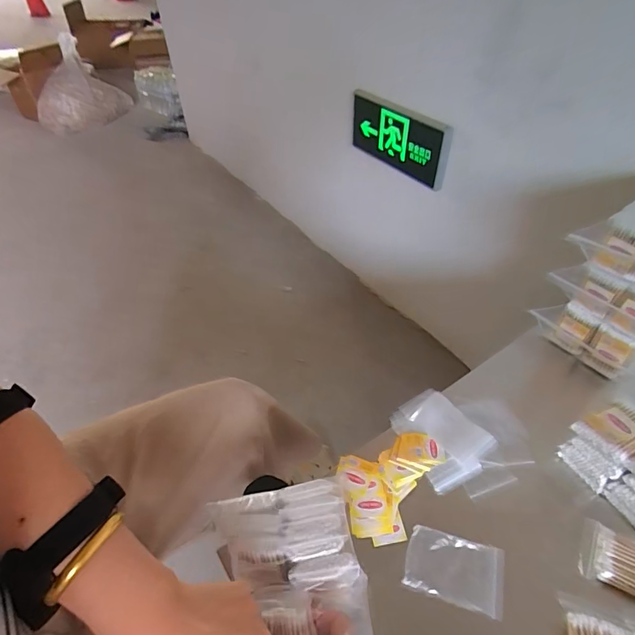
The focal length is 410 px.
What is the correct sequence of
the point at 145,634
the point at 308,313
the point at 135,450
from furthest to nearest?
1. the point at 308,313
2. the point at 135,450
3. the point at 145,634

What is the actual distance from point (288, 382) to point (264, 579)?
2.677 ft

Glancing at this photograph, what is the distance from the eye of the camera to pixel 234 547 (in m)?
0.416

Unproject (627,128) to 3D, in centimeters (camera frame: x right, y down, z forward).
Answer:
(52.9, -32.3, 70.7)

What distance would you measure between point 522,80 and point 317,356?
84.4cm

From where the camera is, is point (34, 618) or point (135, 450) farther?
point (135, 450)

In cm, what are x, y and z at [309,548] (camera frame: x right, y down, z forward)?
(-0.8, 22.7, 40.7)

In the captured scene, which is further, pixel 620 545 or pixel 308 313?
pixel 308 313

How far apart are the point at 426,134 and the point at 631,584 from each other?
0.858 meters

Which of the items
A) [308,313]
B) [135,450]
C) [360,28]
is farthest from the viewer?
[308,313]

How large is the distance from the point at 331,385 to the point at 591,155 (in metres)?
0.809

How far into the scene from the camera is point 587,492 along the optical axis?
0.507m

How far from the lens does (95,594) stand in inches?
10.93

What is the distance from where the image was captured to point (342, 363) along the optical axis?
1.242 meters

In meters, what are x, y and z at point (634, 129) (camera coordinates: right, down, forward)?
(0.540, -0.319, 0.705)

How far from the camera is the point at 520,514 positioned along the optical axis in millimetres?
490

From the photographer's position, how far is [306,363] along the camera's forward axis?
126.0cm

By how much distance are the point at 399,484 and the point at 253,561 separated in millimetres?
197

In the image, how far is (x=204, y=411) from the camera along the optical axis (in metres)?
0.526

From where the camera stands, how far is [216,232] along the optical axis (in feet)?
6.250

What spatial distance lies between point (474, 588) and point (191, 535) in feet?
1.157

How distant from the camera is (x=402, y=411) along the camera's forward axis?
0.584 metres

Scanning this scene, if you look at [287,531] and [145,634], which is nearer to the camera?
[145,634]
